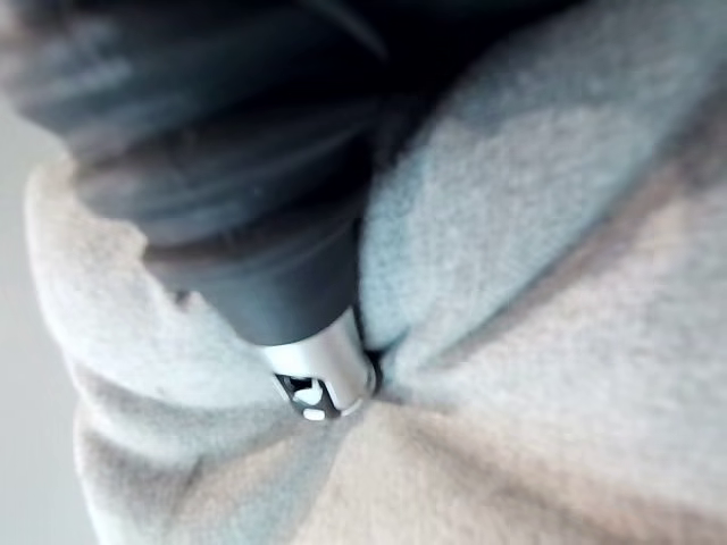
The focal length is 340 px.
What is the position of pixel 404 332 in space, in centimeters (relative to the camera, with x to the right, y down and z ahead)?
(1.3, 1.1, 8.4)

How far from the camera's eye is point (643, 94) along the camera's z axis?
0.199ft

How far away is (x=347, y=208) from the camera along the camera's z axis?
0.07 metres

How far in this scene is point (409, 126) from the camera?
0.07m

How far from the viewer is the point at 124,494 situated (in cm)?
9.5

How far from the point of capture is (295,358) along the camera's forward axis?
0.270ft

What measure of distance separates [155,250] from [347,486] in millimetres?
76

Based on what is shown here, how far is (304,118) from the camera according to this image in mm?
61

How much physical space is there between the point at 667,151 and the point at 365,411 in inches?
3.62

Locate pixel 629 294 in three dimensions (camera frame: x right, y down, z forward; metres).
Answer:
(0.053, 0.002, 0.066)

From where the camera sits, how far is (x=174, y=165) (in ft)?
0.19

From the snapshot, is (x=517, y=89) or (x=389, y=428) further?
(x=389, y=428)

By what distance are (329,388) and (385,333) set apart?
22 mm

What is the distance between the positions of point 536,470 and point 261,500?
7.3cm

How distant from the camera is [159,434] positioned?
0.10 meters

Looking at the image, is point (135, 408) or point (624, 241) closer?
point (624, 241)

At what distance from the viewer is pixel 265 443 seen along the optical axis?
4.07 inches

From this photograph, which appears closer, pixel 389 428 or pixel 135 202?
pixel 135 202

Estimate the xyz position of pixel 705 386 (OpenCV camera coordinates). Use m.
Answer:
(0.065, 0.019, 0.062)

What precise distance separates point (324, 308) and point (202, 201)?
3.3 cm
